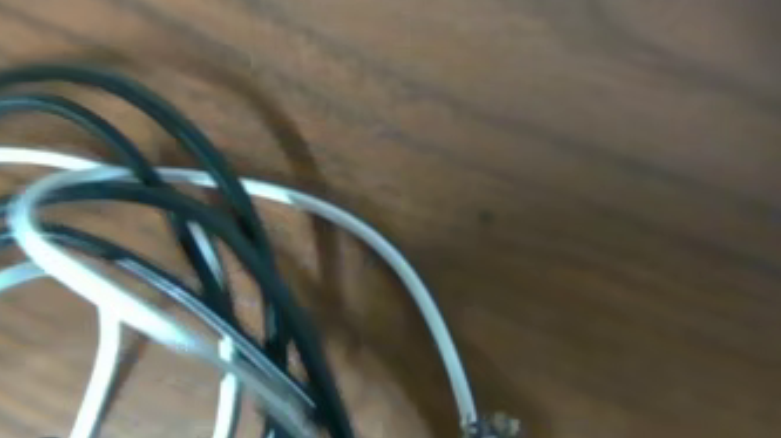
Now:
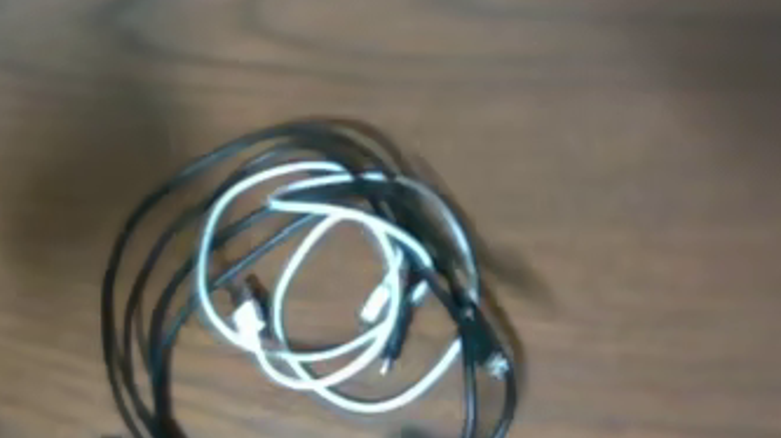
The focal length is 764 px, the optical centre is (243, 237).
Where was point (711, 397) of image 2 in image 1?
out of view
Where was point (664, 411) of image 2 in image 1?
out of view
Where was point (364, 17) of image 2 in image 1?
out of view
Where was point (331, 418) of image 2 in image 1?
out of view
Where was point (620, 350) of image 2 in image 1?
out of view
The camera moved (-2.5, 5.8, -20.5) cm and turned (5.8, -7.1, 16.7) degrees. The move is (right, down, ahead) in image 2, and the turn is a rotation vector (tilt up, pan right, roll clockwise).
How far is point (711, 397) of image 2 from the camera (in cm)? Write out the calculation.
Same point in image 1: out of view, so can't triangulate
Estimated depth ≈ 30.2 cm
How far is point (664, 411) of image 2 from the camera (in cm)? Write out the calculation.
Same point in image 1: out of view, so can't triangulate
Estimated depth ≈ 30.7 cm
